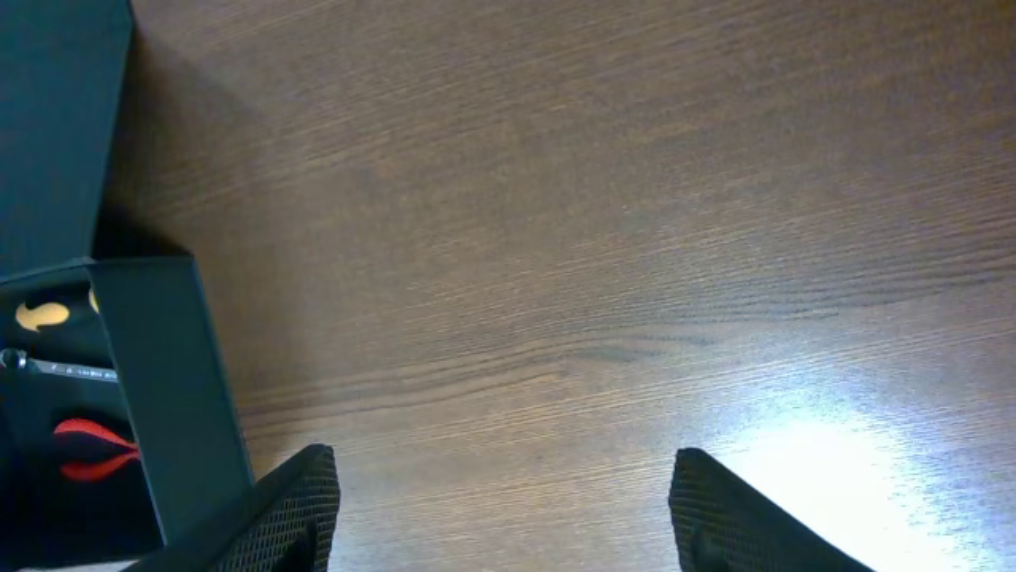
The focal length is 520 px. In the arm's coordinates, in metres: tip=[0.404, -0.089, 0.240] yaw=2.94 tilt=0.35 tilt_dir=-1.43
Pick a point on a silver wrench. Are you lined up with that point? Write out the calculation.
Silver wrench: at (92, 374)
Spot straight below the gripper: (550, 299)
Offset right in the image ≈ -0.340 m
Offset up in the image ≈ -0.062 m
Image right, in the arm's axes = (cos(yaw), sin(yaw)) = (cos(2.94), sin(2.94)) = (-0.980, 0.200)
Image up, in the arm's axes = (-sin(yaw), cos(yaw)) = (-0.200, -0.980)
Move = offset right · image right + offset up · image up = -0.340 · (-0.980, 0.200) + (-0.062) · (-0.200, -0.980) = (0.346, -0.007) m
New position = tip + move = (0.404, -0.089) + (0.346, -0.007) = (0.750, -0.096) m
Length of the move = √(0.346² + (-0.007)²) = 0.346 m
Lined up (within 0.02 m)? 0.346 ≥ 0.02, so no
